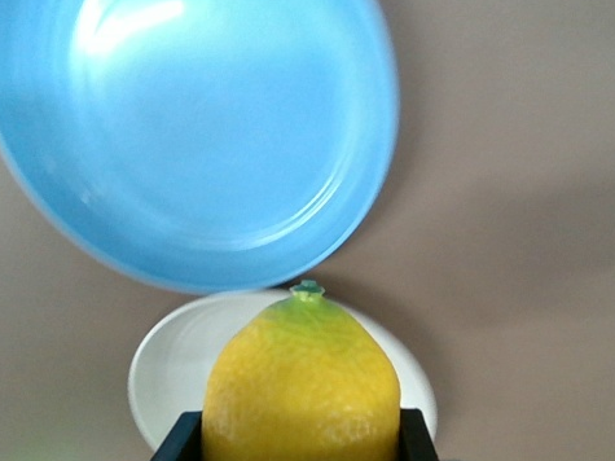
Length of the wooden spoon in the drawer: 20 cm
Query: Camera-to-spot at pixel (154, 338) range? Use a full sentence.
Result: The camera is separated from the spot at pixel (154, 338) by 301 mm.
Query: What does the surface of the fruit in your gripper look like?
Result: Slightly dimpled, yellow fading to green
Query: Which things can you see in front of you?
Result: A blue plate, a white dish, a lemon and dark gripper fingers
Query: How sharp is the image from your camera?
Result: The image is a bit soft and blurry overall.
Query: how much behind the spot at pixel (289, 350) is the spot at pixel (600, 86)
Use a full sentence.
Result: The extra depth of the spot at pixel (600, 86) over the spot at pixel (289, 350) is 93 mm.
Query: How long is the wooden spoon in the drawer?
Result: The wooden spoon in the drawer is 20 cm long.
